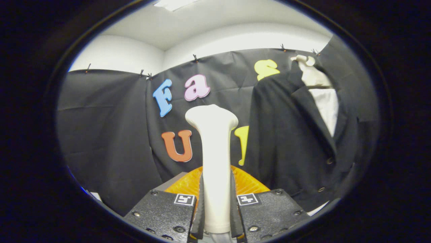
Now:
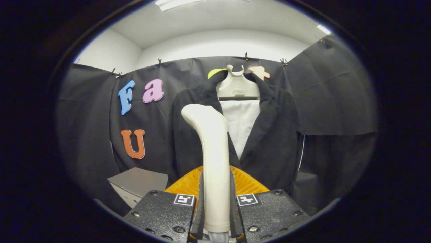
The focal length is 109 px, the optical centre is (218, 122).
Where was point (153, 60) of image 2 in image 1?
[183, 58]
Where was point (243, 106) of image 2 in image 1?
[327, 95]
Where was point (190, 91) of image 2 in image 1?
[277, 81]
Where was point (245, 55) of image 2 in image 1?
[282, 46]
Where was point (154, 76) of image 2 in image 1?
[193, 72]
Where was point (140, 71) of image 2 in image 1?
[174, 69]
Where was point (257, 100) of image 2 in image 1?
[333, 89]
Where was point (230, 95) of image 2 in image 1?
[312, 84]
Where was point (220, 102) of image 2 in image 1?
[309, 90]
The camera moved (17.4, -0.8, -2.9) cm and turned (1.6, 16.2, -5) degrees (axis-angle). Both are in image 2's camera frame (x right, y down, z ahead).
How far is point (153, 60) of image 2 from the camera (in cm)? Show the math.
Same point in image 1: (183, 58)
Lens distortion: too large to triangulate
Depth ≈ 76.8 cm
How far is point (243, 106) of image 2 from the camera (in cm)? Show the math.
Same point in image 1: (327, 95)
Lens distortion: too large to triangulate
Depth ≈ 26.8 cm
